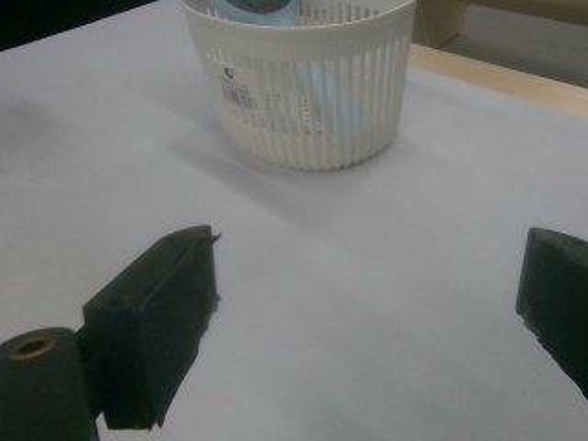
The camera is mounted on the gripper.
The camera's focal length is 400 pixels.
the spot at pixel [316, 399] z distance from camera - 0.175 metres
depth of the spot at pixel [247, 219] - 0.261 metres
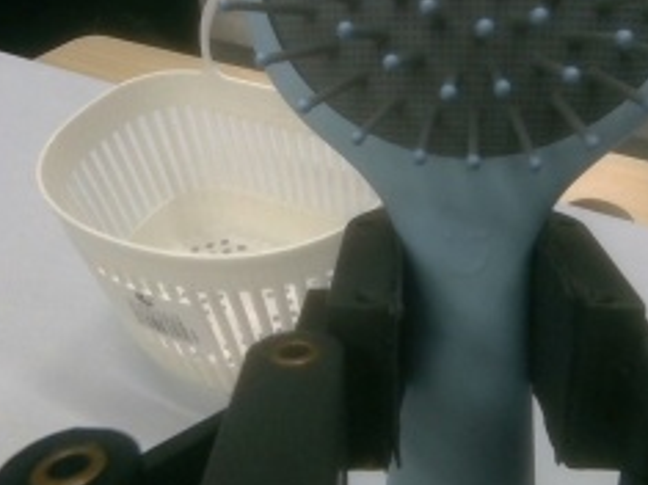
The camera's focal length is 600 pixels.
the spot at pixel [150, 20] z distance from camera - 1.672 metres
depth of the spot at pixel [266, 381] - 0.067 metres
